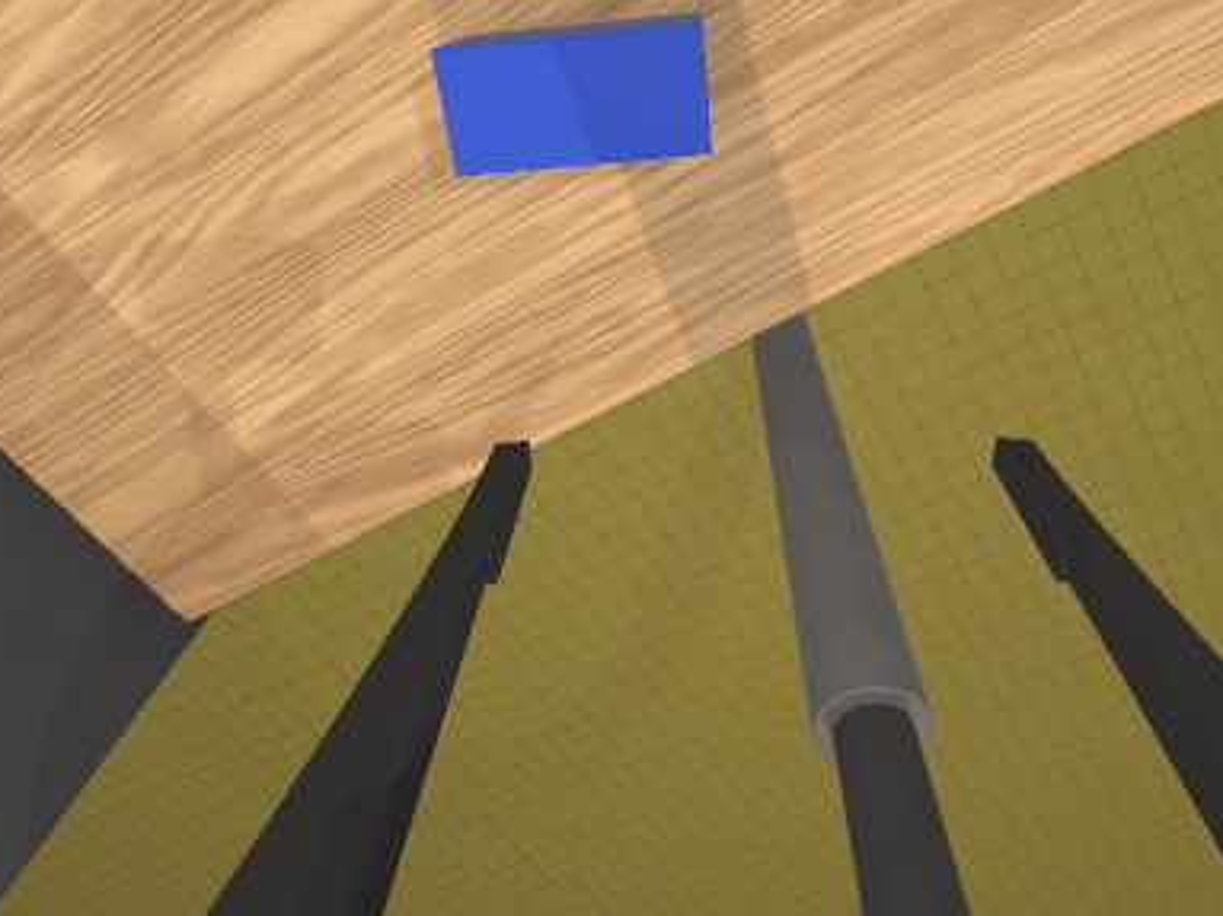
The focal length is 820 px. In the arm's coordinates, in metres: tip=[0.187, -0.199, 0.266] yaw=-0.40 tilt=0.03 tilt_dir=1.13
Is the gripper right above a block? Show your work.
Block: at (576, 94)
Spot straight below the gripper: (713, 112)
Gap right in the picture ≈ -0.061 m
Gap up in the picture ≈ 0.022 m
Picture right, in the arm's axes = (cos(yaw), sin(yaw)) = (cos(-0.40), sin(-0.40)) = (0.921, -0.389)
Picture up, in the arm's axes = (-sin(yaw), cos(yaw)) = (0.389, 0.921)
Move = gap right × picture right + gap up × picture up = -0.061 × (0.921, -0.389) + 0.022 × (0.389, 0.921) = (-0.048, 0.044) m
Target = tip + move = (0.187, -0.199) + (-0.048, 0.044) = (0.139, -0.155) m
Length of the move = √((-0.048)² + 0.044²) = 0.065 m
Lined up (within 0.02 m)? 0.065 ≥ 0.02, so no
